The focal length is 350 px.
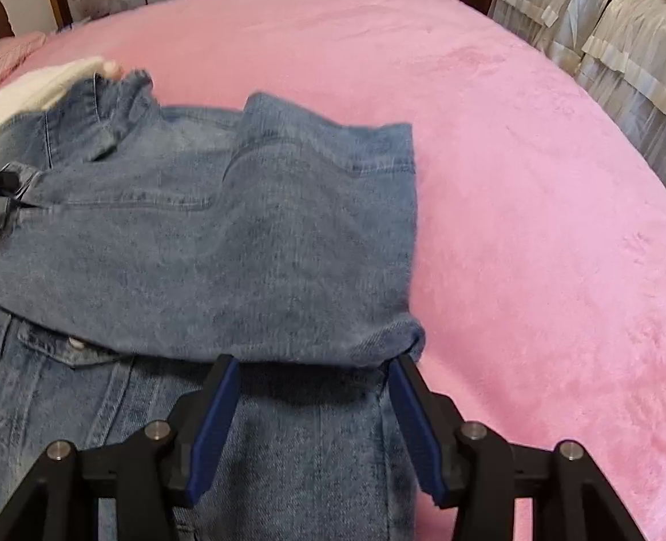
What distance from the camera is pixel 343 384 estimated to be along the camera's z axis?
161 millimetres

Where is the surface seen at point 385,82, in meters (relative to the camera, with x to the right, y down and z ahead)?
(0.063, -0.216, 0.361)

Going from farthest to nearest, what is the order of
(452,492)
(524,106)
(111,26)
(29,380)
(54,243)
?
(111,26), (524,106), (54,243), (29,380), (452,492)

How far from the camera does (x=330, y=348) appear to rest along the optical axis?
150 millimetres

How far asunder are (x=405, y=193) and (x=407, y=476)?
0.170 metres

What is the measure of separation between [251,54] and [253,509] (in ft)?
1.758

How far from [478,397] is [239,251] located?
145mm

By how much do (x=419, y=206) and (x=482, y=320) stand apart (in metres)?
0.091

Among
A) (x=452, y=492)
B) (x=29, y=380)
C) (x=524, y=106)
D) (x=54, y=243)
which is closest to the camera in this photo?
(x=452, y=492)

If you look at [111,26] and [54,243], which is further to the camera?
[111,26]

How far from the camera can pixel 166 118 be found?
1.024 feet

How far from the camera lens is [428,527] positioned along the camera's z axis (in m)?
0.123

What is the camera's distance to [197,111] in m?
0.321

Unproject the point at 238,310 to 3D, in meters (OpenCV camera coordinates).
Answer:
(-0.045, 0.019, 0.164)

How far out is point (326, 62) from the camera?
40.2 cm

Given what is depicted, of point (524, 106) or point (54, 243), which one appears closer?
point (54, 243)

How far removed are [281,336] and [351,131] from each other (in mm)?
189

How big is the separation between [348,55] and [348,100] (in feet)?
0.483

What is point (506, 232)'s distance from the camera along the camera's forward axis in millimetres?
224

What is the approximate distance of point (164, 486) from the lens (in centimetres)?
5.9

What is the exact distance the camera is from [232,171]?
0.210m

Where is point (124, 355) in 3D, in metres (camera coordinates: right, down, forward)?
(-0.114, 0.047, 0.164)
